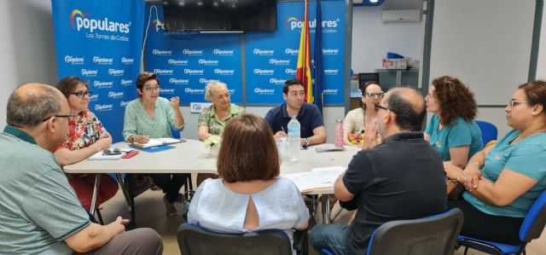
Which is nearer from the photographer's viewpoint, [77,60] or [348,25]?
[77,60]

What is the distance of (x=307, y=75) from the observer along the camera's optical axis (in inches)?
172

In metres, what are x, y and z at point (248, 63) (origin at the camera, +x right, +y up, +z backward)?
(-0.32, 0.84, -4.55)

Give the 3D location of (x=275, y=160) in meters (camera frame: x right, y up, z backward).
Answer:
(0.01, -0.14, -1.44)

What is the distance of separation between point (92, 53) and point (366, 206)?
3443 millimetres

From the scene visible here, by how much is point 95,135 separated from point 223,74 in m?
2.11

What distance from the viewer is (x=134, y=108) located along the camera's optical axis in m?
3.26

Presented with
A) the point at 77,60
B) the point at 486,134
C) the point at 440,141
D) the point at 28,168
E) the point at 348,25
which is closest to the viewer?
the point at 28,168

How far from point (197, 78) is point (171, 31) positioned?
2.23 ft

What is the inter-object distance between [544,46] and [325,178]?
3623 millimetres

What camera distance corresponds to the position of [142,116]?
10.7ft

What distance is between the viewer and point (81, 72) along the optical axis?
363 cm

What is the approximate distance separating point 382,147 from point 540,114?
1001 millimetres

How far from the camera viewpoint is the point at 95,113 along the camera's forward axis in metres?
3.85

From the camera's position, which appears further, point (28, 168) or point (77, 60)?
point (77, 60)

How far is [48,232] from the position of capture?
4.68 feet

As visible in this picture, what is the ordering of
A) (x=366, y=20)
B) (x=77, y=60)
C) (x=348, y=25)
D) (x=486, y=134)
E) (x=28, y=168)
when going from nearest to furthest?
(x=28, y=168) < (x=486, y=134) < (x=77, y=60) < (x=348, y=25) < (x=366, y=20)

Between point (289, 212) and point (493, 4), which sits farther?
point (493, 4)

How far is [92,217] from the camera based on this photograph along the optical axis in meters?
2.02

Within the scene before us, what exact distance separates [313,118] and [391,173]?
1.80 m

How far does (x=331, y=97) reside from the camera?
452 centimetres

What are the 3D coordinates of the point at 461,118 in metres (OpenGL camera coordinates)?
(1.22, 0.06, -2.27)

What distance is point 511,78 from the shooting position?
4.20 metres
